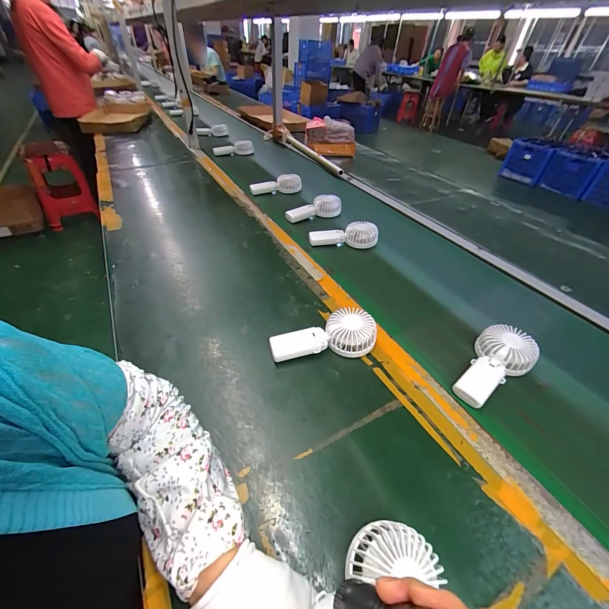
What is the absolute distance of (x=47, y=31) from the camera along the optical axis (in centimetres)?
122.3

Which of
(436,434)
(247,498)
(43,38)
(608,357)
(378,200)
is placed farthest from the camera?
(43,38)

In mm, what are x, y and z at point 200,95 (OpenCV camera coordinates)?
(-773, -1550, 2133)

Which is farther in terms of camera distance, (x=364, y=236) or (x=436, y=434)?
(x=364, y=236)

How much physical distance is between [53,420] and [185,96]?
132.7 centimetres

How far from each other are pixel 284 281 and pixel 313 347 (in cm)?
21.6

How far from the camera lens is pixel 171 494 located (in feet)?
0.900

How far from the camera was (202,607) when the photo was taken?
22.3 cm

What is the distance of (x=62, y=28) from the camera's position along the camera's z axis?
1.239m

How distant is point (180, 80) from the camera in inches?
43.08

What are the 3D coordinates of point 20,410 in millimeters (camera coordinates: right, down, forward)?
(-173, 64, 174)

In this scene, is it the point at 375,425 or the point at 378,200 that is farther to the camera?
the point at 378,200

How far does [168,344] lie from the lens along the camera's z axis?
1.637 ft

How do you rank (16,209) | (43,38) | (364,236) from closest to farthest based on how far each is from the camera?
(364,236) → (43,38) → (16,209)

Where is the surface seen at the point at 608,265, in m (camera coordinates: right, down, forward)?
(0.786, -0.103, 0.749)

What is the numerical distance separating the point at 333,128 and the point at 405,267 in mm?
931

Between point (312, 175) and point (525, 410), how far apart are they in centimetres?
104.3

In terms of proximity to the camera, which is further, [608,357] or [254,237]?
[254,237]

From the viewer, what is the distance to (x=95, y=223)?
1.860 metres

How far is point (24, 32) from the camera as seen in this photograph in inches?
50.72

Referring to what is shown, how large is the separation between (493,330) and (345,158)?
1.117 meters

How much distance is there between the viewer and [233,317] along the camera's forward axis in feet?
1.812

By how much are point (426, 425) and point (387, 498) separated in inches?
4.66
